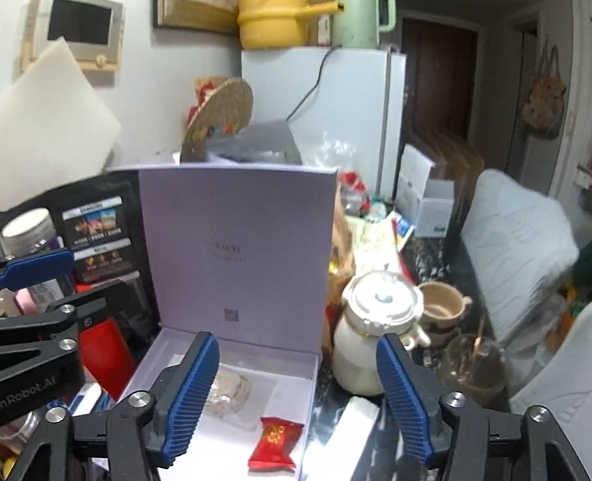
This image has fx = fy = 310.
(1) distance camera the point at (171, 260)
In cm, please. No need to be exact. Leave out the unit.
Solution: 35
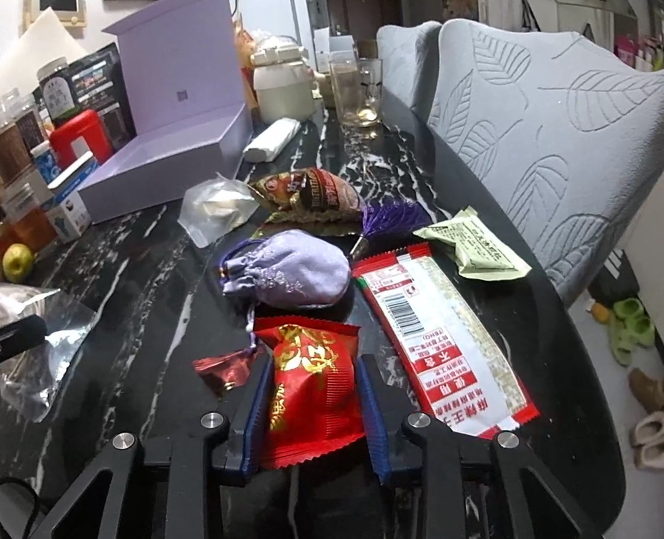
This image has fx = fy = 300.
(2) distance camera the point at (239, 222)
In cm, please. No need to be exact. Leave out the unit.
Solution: 26
